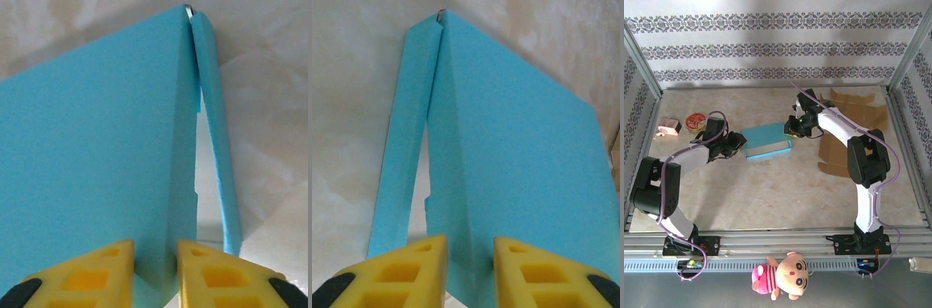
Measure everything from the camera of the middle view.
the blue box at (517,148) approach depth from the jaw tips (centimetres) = 5.3
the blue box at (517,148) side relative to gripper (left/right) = right
